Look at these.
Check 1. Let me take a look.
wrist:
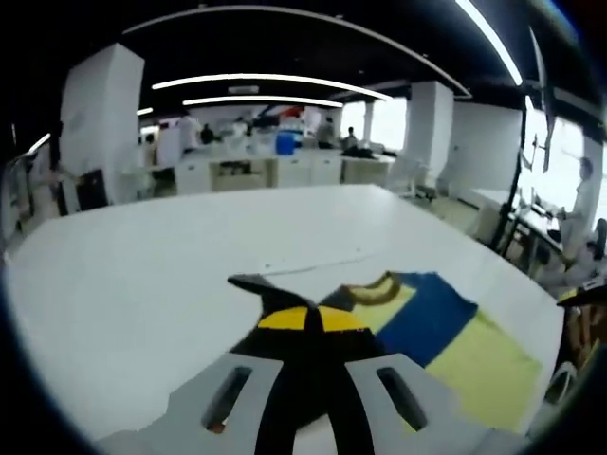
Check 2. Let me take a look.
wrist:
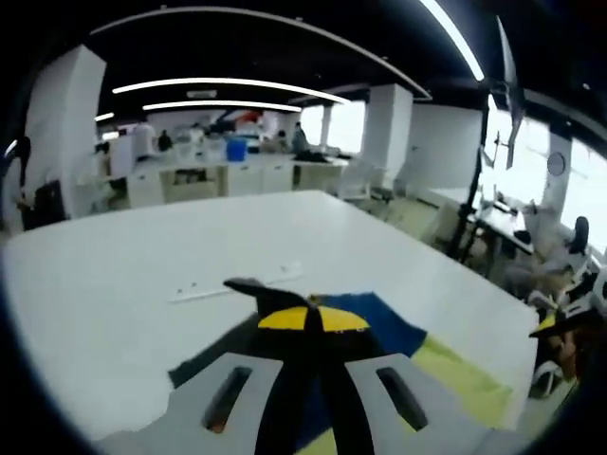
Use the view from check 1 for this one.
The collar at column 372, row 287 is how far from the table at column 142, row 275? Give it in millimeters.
505 mm
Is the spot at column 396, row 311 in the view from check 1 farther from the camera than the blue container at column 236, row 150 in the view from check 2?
nope
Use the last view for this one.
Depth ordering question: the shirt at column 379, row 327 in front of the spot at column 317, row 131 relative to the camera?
yep
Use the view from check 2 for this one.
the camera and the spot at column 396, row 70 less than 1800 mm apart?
nope
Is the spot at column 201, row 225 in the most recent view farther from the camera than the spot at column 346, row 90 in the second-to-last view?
nope
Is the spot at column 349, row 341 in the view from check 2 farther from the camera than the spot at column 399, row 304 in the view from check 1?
nope
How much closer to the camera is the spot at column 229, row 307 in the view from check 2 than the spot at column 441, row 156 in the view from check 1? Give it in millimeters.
2923 mm
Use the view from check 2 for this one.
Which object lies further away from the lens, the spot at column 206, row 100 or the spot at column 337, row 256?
the spot at column 206, row 100
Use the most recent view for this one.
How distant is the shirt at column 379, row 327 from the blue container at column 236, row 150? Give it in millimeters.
2205 mm
